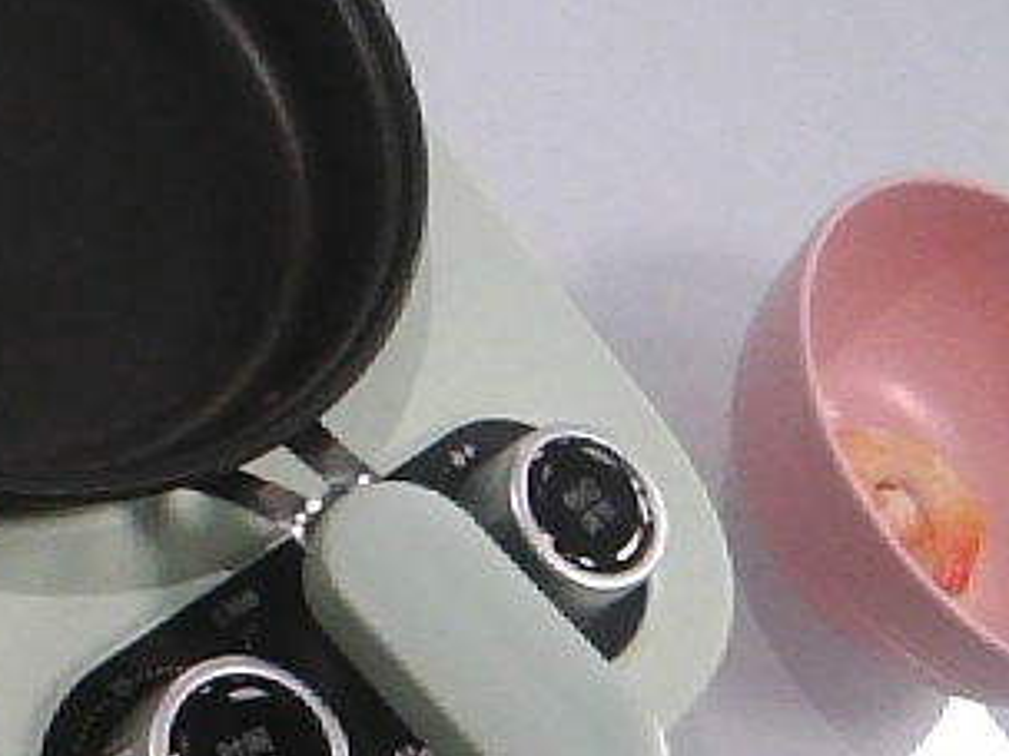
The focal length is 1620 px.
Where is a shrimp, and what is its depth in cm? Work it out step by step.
Position in the image: (927, 508)
Edges: (857, 428), (973, 560)
Size in the image = sqrt((973 - 857)**2 + (560 - 428)**2) = 176 px
Real size ~ 4.3 cm
Depth = focal length * real size / size in the image = 1620 * 4.3 / 176 = 39.6 cm
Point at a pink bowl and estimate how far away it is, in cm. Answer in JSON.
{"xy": [944, 319], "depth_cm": 42.0}
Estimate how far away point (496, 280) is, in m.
0.325
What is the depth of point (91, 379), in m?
0.272
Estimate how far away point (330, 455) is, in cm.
27.5
